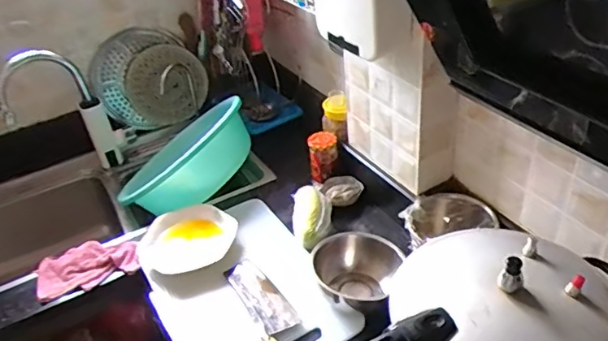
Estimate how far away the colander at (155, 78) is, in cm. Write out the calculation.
Edges: (88, 78), (208, 78)
Physical size: about 32.1 cm
Size in pixels = 208 - 88 = 120 px
Focal length: about 540 px
Distance from the camera = focal length * physical size / size in pixels = 540 * 32.1 / 120 = 144.4 cm
